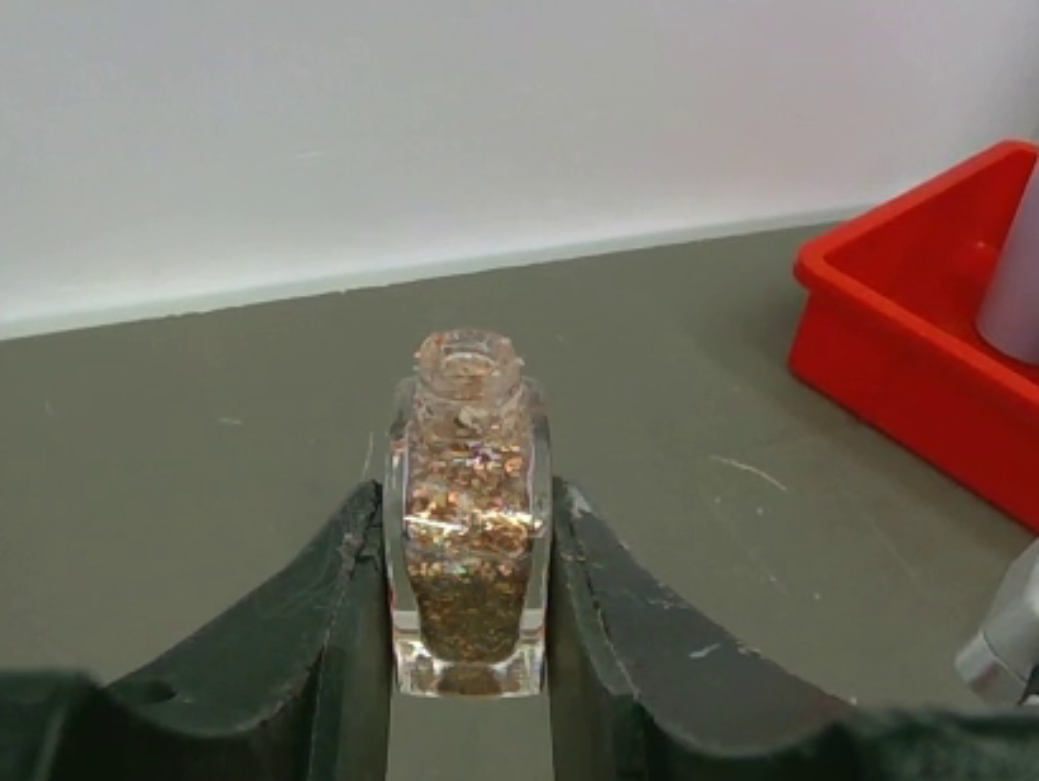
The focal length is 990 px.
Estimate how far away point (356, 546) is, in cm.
11.8
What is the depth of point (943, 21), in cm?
70.2
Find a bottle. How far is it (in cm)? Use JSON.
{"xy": [470, 460], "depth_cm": 12.2}
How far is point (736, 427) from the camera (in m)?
0.537
